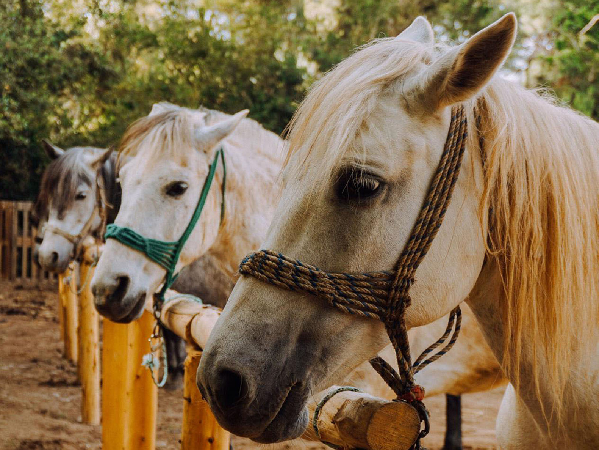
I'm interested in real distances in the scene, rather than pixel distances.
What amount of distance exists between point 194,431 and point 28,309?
8.67 metres

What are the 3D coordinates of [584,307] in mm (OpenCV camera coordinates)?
(684, 199, 1334)

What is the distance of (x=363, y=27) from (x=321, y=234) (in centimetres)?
1435

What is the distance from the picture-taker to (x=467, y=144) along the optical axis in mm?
1281

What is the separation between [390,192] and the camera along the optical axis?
1227mm

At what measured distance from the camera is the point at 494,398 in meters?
6.08

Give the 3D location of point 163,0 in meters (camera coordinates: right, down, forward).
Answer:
(-4.48, -7.37, 17.77)

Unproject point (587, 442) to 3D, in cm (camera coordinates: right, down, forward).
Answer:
(70, 53, 136)

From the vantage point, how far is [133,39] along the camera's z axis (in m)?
13.9

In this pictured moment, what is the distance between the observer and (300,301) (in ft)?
3.87

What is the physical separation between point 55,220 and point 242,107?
25.0ft

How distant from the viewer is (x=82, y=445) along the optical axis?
3990mm

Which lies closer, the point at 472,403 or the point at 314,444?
the point at 314,444

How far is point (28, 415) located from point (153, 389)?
2351mm

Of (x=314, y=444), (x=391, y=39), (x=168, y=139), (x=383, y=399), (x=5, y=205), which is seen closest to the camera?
(x=383, y=399)

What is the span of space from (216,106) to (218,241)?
9.97 meters

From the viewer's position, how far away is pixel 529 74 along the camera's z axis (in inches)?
557

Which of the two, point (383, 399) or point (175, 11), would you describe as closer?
point (383, 399)

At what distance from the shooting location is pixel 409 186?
4.04 ft

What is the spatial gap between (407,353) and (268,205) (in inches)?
85.0

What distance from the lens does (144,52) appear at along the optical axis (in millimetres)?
16072

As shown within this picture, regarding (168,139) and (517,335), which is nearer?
(517,335)

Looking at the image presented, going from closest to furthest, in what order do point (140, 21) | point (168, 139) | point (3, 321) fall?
1. point (168, 139)
2. point (3, 321)
3. point (140, 21)
